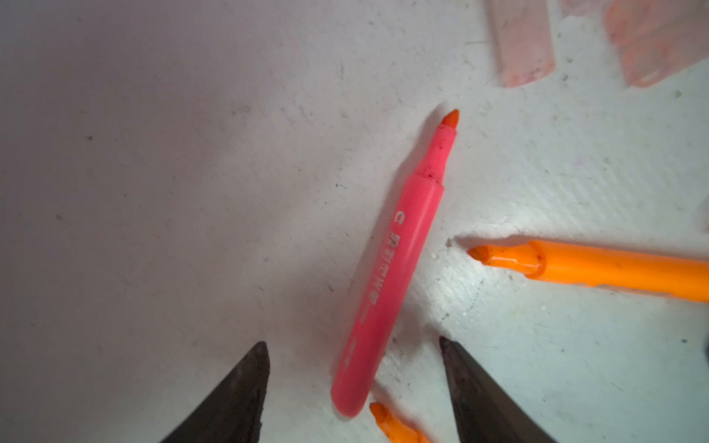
If a pointer landed on the pink pen at (x=414, y=214) when it was meant for the orange pen at (x=552, y=262), which direction would correct it, left or right?
Answer:
right
Counting pixel columns from the left edge, does the orange pen at (x=552, y=262) come after the middle column?
Answer:
yes
